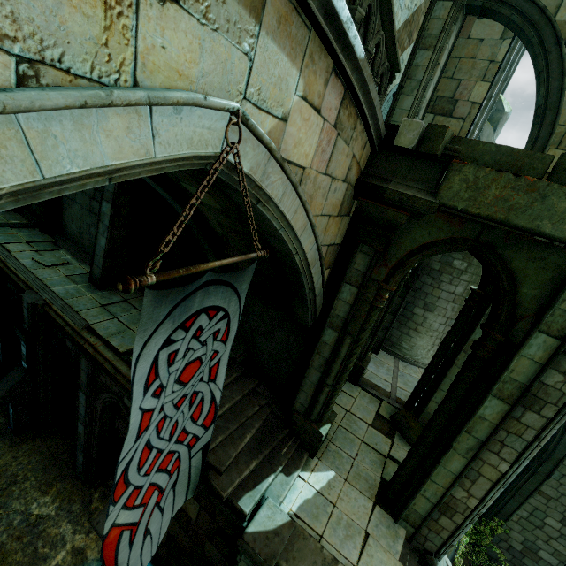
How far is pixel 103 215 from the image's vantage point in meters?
9.55

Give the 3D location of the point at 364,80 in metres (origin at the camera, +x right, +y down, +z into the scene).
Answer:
(1.12, -2.77, 3.88)

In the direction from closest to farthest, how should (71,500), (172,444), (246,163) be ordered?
(246,163) → (172,444) → (71,500)

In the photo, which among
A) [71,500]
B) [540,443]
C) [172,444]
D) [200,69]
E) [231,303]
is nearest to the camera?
[200,69]

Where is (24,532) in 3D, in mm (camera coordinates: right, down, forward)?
(-7412, 7159, 8109)

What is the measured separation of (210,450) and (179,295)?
5370mm

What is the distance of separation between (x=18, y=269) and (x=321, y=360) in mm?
10735

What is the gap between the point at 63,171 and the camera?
156 centimetres

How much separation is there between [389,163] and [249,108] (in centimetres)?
390

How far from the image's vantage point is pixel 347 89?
3.93 m

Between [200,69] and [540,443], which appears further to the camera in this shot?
[540,443]

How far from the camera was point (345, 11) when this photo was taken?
2.85m

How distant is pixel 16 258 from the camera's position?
10141mm

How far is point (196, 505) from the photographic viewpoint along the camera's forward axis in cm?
680

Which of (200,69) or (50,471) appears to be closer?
(200,69)

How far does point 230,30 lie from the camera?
7.02 feet

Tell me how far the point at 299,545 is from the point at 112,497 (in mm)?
4637

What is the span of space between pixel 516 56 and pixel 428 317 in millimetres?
12983

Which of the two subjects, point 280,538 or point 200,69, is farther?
point 280,538

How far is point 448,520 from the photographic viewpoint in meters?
6.23

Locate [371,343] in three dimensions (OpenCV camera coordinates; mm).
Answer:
(3379, 2303, 10758)

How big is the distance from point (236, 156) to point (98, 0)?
1205 mm

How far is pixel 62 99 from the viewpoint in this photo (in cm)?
138
